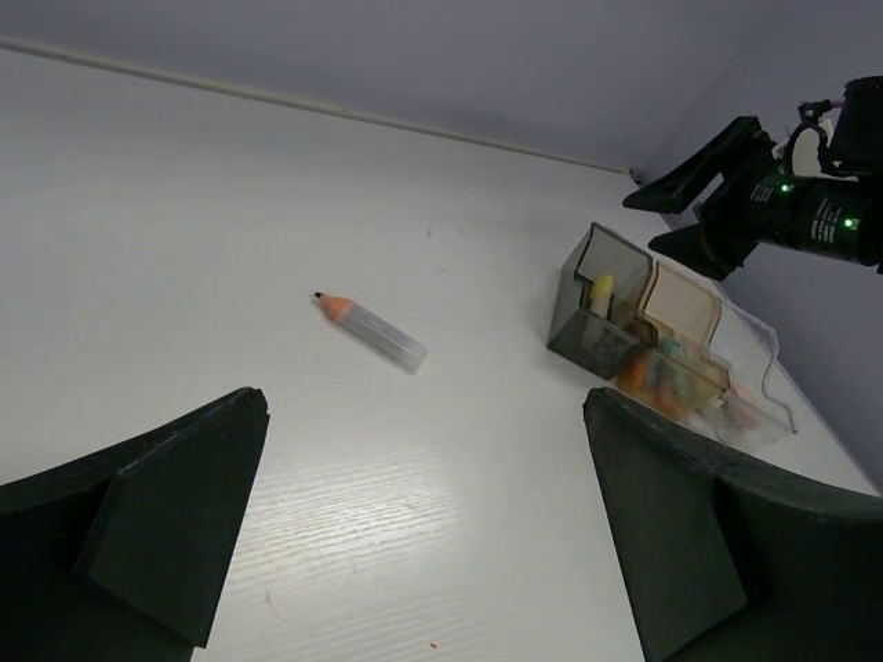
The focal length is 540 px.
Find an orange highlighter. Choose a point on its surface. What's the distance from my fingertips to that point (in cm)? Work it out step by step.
Where the fingertips would meet: at (424, 397), depth ≈ 14.9 cm
Orange highlighter: at (341, 311), depth ≈ 42.8 cm
Ahead = object depth − fingertip depth = 42.8 − 14.9 = 27.9 cm
Right of the fingertips ≈ -7.6 cm
Down from the fingertips ≈ -3.8 cm
Total distance = √(ahead² + right² + down²) = √(27.9² + (-7.6)² + (-3.8)²) = 29.2 cm
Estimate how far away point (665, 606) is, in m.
0.098
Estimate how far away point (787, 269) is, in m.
0.745
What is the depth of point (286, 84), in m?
0.636
